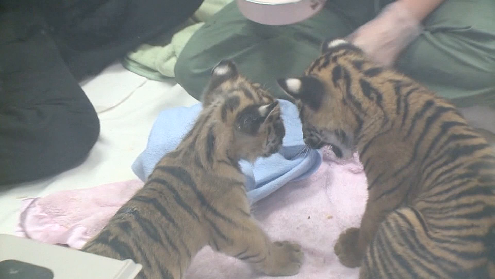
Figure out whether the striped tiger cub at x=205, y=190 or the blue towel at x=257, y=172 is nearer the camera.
The striped tiger cub, by the look of it.
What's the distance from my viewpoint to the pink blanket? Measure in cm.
Around 109.9 centimetres.
